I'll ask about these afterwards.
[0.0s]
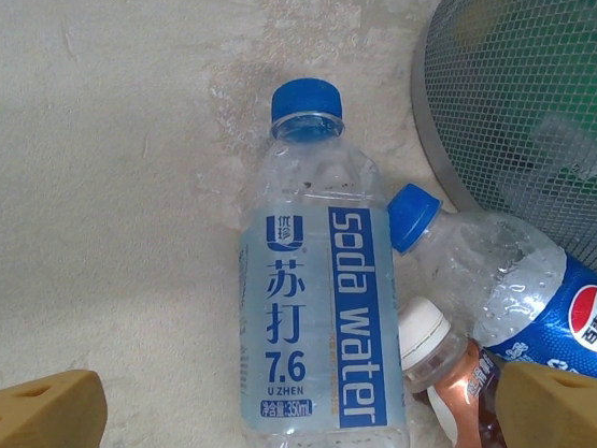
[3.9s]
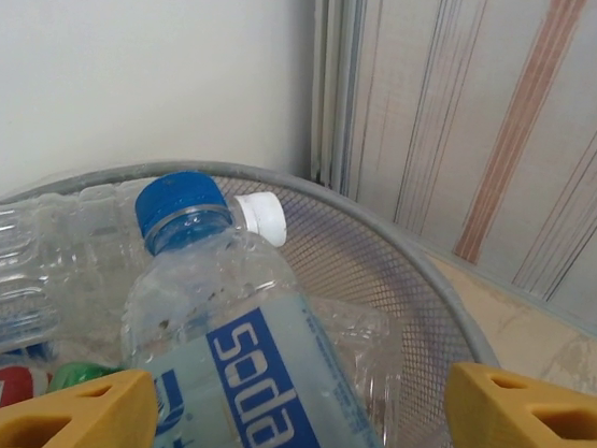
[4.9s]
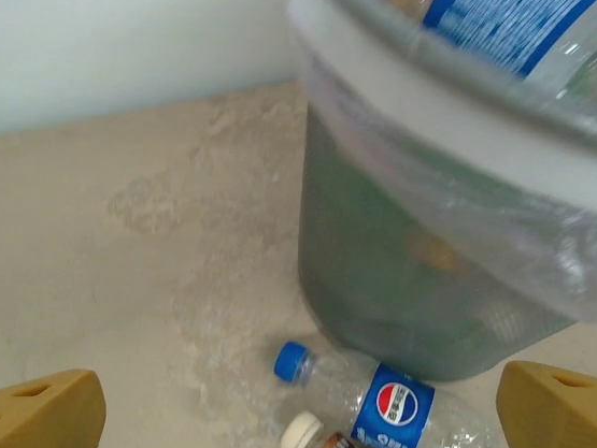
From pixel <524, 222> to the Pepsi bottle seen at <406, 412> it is 0.179 m.
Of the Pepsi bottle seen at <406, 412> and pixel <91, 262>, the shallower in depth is the Pepsi bottle seen at <406, 412>.
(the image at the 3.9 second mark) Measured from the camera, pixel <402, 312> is 0.186 m away.
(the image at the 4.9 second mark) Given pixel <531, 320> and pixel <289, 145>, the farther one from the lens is pixel <289, 145>.
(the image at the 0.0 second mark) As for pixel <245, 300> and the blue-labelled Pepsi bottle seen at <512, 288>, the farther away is the blue-labelled Pepsi bottle seen at <512, 288>.
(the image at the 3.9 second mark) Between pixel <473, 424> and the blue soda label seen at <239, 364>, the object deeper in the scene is the blue soda label seen at <239, 364>.
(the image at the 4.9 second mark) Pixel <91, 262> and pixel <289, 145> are 0.250 m apart.
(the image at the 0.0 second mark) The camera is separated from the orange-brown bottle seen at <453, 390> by 0.167 m.
